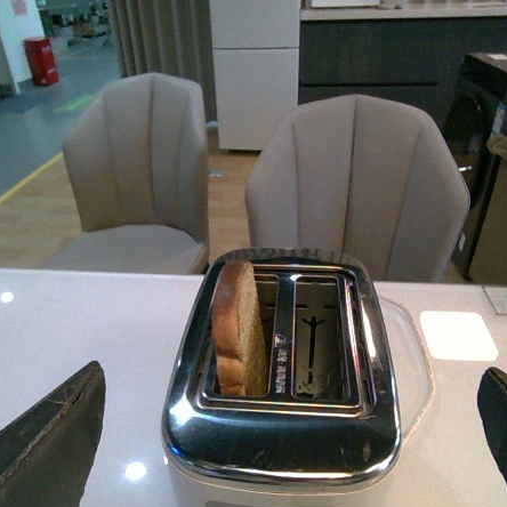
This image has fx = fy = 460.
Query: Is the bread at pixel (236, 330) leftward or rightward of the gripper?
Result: left
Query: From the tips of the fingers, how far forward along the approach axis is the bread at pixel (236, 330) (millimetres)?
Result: about 172 mm
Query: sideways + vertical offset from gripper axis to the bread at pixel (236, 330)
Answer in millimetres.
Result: left 20 mm / down 113 mm
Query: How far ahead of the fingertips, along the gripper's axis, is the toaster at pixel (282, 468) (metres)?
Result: about 0.092 m
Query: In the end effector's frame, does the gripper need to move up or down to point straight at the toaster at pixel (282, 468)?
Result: down
